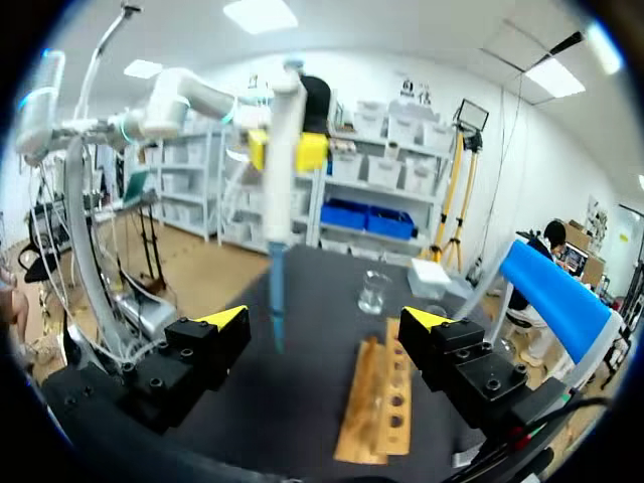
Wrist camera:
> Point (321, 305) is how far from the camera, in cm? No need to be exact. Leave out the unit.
49
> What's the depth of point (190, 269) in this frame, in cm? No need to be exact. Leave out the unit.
180
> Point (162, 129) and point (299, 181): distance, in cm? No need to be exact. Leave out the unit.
195
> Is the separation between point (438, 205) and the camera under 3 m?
Yes
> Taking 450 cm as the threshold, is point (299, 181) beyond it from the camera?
No
